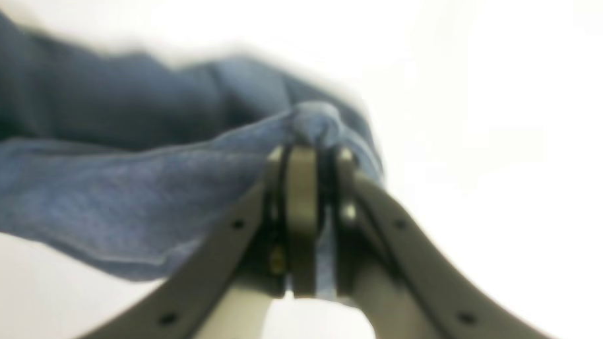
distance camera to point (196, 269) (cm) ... 6.9
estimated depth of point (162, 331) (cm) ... 5.4
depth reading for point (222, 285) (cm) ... 6.5
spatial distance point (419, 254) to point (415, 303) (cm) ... 1.3
